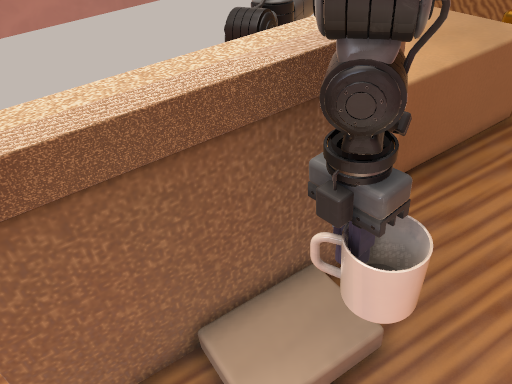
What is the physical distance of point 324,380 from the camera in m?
0.572

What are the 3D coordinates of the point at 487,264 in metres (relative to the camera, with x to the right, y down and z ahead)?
(0.390, 0.122, 0.732)

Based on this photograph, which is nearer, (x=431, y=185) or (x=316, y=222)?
(x=316, y=222)

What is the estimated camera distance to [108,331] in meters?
0.537

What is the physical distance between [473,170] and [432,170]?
0.276ft

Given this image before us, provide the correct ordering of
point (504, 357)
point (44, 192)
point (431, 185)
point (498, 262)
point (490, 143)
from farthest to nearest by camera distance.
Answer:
point (490, 143) > point (431, 185) > point (498, 262) > point (504, 357) > point (44, 192)

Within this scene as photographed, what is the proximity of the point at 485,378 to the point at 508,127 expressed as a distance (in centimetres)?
69.8

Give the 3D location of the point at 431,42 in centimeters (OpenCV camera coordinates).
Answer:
(38.4, -32.7, 94.9)

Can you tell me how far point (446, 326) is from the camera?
0.647 metres

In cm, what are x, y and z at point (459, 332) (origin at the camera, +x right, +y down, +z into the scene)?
(29.9, 20.6, 63.7)

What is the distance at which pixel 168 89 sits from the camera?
0.436m

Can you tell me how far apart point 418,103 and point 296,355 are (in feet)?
1.781

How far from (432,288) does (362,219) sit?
0.358 metres

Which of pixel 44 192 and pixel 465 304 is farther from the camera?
pixel 465 304

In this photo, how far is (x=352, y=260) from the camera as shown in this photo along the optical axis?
1.415ft

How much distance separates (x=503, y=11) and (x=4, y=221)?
1775 millimetres

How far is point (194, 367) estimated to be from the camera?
0.630 m

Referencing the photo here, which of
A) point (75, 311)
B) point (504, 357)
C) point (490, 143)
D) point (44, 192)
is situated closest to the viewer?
point (44, 192)

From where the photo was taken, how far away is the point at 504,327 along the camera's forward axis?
637 mm

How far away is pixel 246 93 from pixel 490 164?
2.338 feet

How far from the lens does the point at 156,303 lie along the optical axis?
0.560 m

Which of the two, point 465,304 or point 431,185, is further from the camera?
point 431,185

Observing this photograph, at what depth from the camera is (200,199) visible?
0.515 metres
